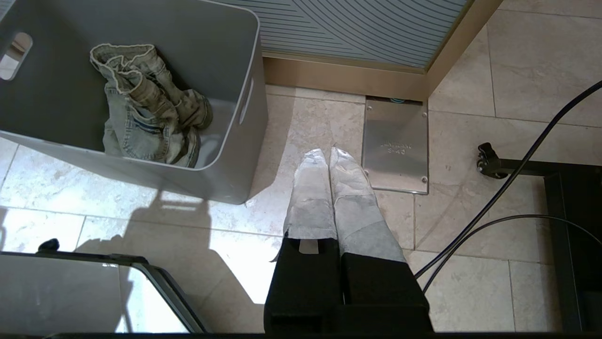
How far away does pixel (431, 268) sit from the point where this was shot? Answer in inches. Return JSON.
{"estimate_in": 25.4}
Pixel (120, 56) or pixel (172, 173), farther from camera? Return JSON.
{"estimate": "pixel (120, 56)"}
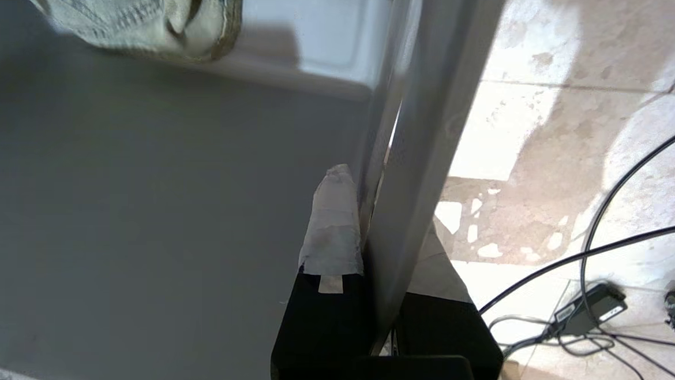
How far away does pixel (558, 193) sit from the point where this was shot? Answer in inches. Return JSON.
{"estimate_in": 23.0}
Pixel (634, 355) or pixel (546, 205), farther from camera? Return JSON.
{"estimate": "pixel (634, 355)"}
